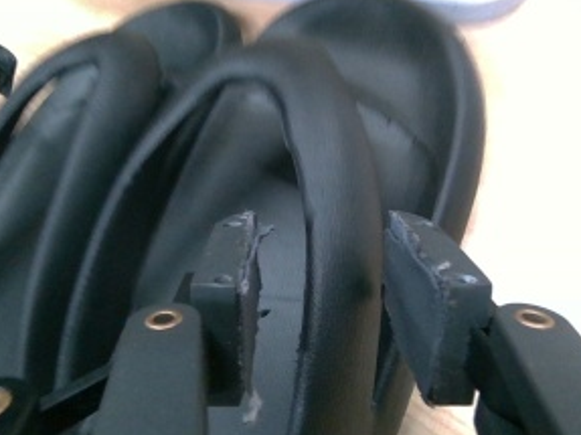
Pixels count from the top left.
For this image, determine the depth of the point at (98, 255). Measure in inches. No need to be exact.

~6 in

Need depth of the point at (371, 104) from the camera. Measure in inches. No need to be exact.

~7 in

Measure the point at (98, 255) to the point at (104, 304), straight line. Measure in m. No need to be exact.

~0.02 m

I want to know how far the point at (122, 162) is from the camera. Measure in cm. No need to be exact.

~16 cm

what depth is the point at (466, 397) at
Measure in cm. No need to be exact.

~8 cm

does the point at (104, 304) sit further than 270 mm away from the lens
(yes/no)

no

